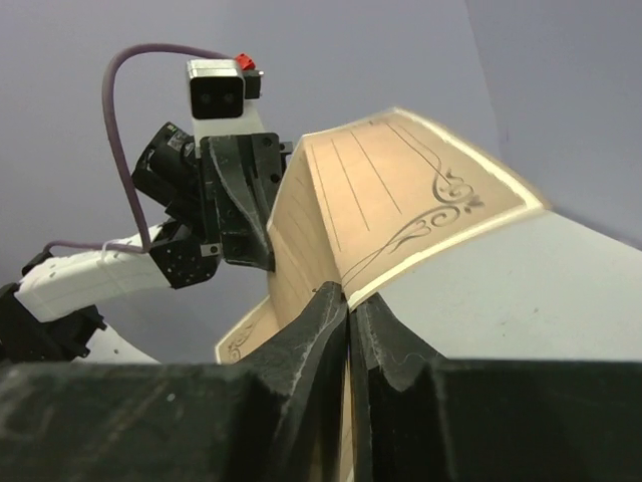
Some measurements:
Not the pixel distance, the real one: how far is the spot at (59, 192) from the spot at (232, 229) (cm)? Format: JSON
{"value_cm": 55.5}
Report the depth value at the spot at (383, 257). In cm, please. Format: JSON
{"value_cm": 13.7}
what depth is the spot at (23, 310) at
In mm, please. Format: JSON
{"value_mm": 519}
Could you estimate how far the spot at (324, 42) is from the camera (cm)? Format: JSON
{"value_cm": 78.9}
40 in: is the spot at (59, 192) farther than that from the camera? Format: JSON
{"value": false}
